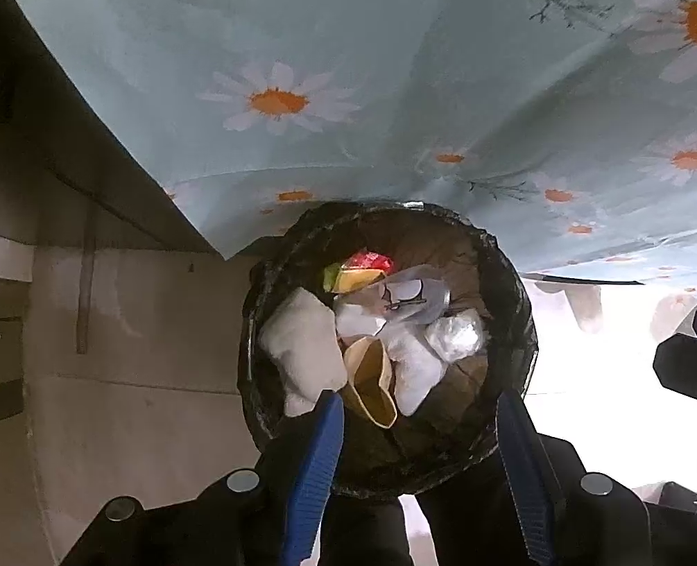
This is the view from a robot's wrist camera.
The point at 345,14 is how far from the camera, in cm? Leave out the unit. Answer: 10.1
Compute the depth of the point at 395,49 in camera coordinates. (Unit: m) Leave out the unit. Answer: 0.118
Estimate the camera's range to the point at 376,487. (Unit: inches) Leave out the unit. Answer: 12.7
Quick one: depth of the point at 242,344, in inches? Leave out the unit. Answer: 12.3
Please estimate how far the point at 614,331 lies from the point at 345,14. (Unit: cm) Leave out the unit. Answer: 112.4
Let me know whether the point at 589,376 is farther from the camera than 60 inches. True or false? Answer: False
